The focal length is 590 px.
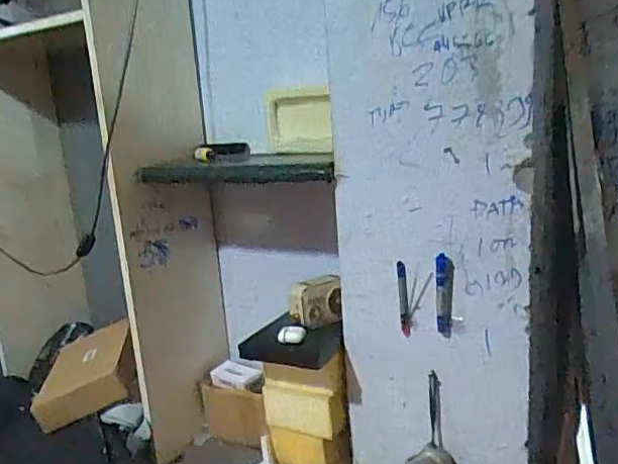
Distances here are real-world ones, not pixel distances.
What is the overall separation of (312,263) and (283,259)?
7.3cm

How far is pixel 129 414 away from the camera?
1.240m

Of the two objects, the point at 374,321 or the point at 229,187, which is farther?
the point at 229,187

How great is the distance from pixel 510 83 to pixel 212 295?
2.548ft

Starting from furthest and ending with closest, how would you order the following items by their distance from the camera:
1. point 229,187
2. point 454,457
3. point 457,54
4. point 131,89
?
point 131,89 → point 229,187 → point 454,457 → point 457,54

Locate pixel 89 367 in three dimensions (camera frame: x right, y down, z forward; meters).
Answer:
(-0.501, 0.308, 1.318)

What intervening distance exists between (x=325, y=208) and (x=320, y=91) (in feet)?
0.832

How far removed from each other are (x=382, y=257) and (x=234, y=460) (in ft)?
2.102

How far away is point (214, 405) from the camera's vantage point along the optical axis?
1284mm

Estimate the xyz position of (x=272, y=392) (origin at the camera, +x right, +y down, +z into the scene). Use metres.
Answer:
(-0.070, 0.304, 1.099)

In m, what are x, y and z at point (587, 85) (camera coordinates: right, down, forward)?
(0.494, -0.260, 1.055)

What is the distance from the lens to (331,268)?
51.01 inches

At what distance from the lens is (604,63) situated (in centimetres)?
106.5

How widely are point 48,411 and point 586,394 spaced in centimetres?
104.9

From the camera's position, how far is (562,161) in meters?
1.106

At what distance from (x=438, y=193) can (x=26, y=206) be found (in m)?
1.173

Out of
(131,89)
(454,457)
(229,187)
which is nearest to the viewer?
(454,457)

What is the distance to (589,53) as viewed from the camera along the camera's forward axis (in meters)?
1.080

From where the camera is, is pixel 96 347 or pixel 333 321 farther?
pixel 96 347

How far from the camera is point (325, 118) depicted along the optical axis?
1.144 m

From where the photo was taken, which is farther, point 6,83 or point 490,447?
point 6,83

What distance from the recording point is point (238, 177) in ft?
3.757

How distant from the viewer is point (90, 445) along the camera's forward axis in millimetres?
1174
